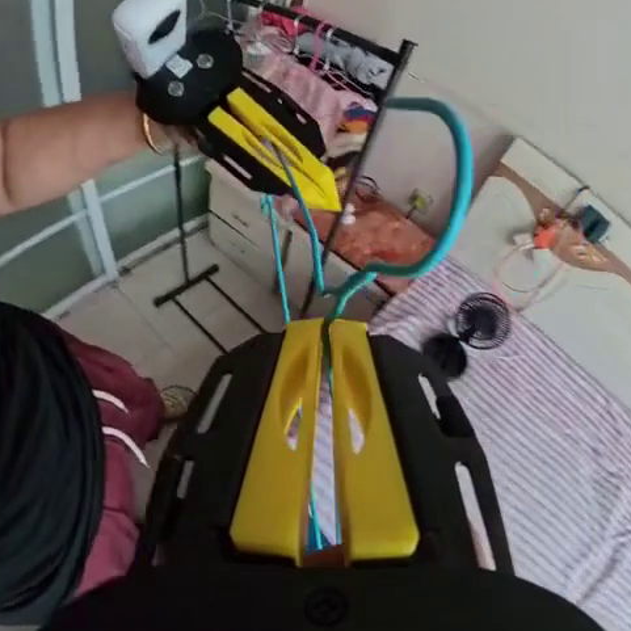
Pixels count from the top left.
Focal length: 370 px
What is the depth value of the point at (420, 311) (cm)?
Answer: 135.3 cm
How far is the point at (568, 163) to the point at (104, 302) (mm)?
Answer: 2159 mm
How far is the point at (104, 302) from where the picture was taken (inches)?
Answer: 69.0 in
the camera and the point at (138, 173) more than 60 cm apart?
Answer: Yes
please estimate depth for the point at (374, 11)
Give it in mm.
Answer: 1079 mm
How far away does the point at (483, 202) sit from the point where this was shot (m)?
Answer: 1.271 m
